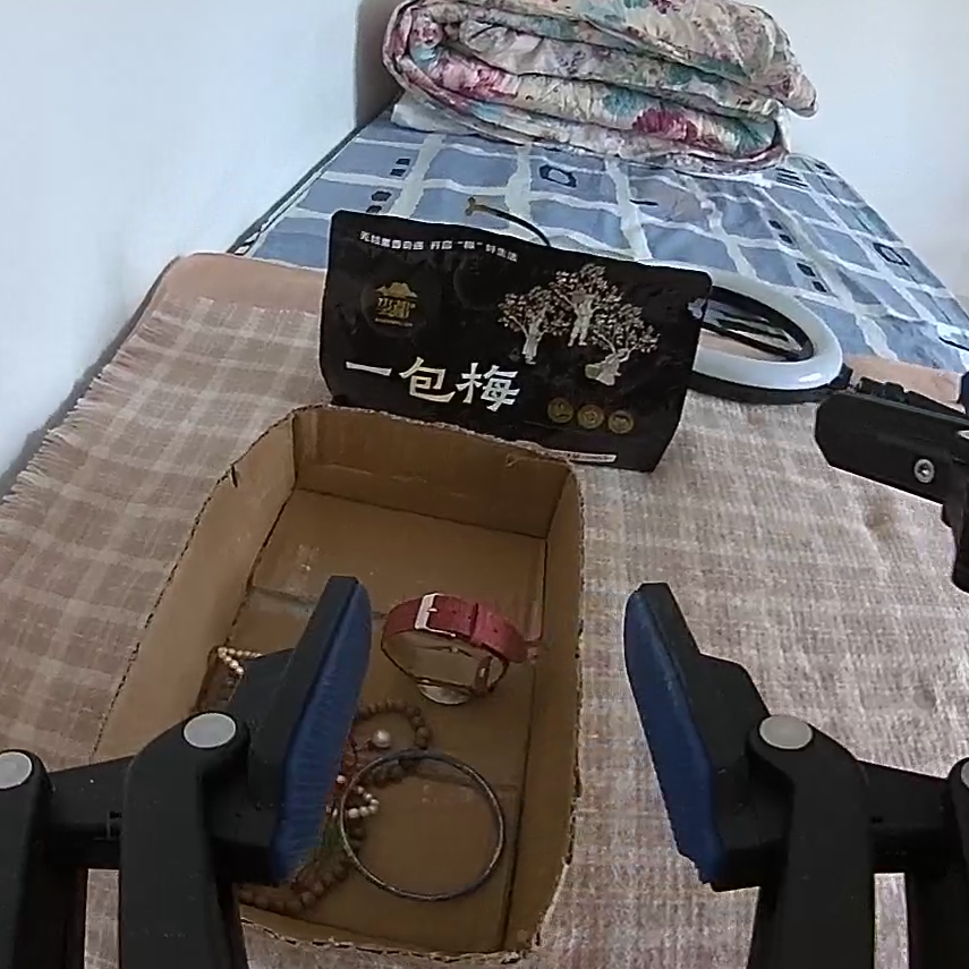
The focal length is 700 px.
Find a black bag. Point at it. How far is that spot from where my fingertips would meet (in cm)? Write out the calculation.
Where the fingertips would meet: pixel (490, 601), depth ≈ 13.1 cm
Black bag: pixel (467, 326), depth ≈ 42.9 cm
Forward = object depth - fingertip depth = 42.9 - 13.1 = 29.8 cm
Right of the fingertips ≈ -1.5 cm
Down from the fingertips ≈ -9.2 cm
Total distance = sqrt(forward^2 + right^2 + down^2) = sqrt(29.8^2 + (-1.5)^2 + (-9.2)^2) = 31.2 cm
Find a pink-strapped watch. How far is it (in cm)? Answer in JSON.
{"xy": [455, 644], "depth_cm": 28.6}
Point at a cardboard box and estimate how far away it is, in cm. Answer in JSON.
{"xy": [398, 506], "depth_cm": 40.3}
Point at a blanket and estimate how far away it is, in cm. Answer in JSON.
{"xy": [600, 60], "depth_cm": 104.8}
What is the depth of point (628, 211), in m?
0.921
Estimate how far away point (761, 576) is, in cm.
40.3
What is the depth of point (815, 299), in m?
0.798
